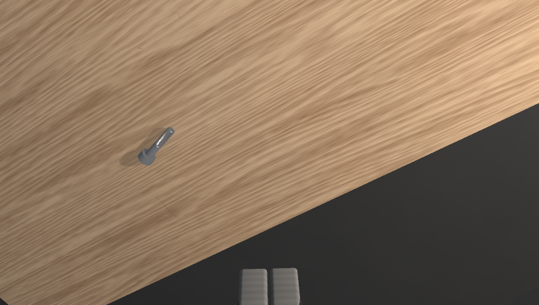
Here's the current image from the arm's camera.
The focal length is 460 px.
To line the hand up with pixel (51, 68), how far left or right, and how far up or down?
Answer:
left by 0.143 m and up by 0.010 m
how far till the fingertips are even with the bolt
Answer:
about 0.171 m
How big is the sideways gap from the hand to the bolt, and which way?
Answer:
left by 0.082 m
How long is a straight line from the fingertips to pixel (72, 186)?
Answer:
about 0.250 m
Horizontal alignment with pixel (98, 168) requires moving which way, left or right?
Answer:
left
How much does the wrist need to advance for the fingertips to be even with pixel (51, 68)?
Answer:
about 0.184 m
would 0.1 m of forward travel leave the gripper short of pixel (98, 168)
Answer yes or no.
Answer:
yes
